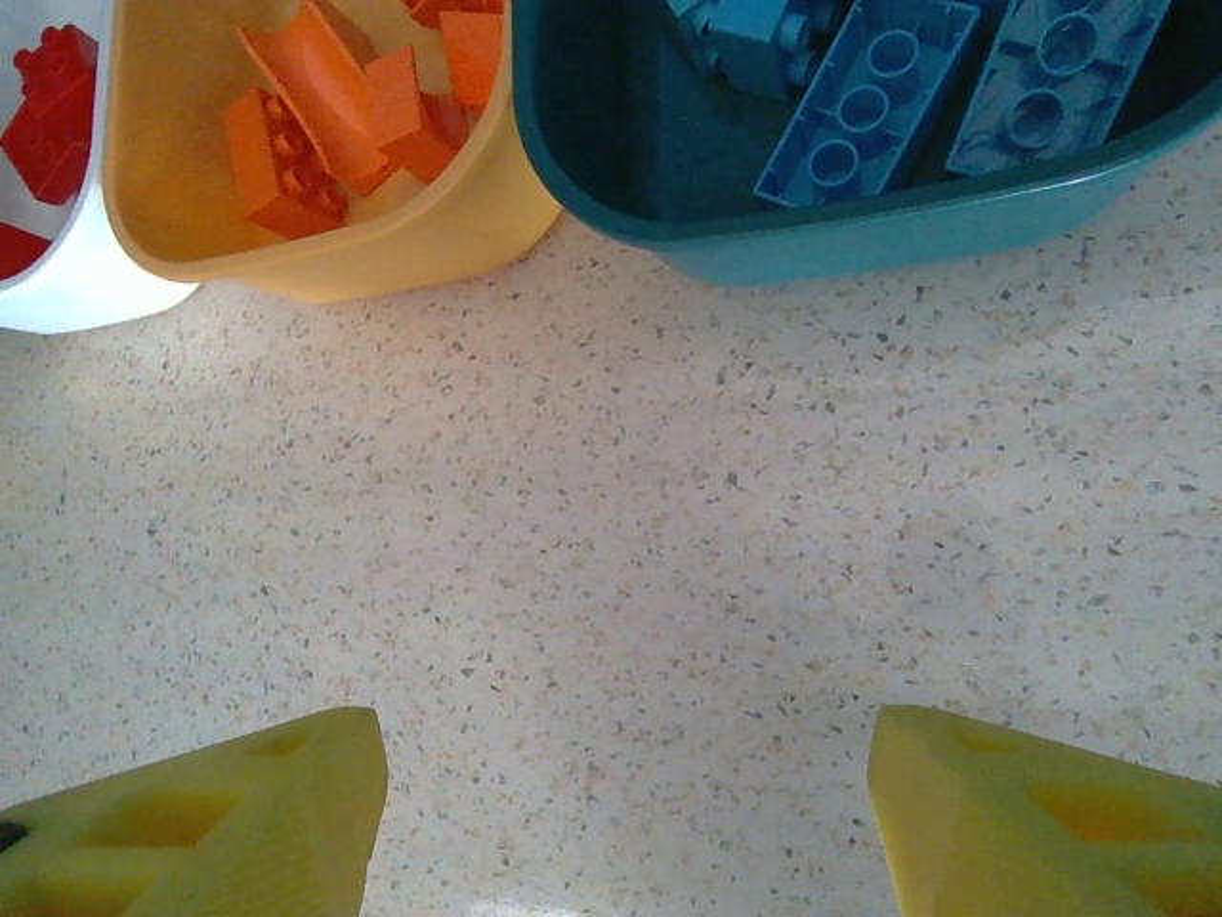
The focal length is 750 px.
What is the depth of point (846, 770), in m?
0.203
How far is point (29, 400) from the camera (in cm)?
36.3
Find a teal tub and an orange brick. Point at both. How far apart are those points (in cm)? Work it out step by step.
Teal tub: at (652, 151), depth ≈ 23.7 cm
Orange brick: at (291, 199), depth ≈ 26.8 cm
Difference in the image plane ≈ 12.9 cm
Depth difference = 26.8 − 23.7 = 3.1 cm
Distance = √(difference in the image plane² + depth difference²) = √(12.9² + 3.1²) = 13.3 cm
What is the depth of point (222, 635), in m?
0.297
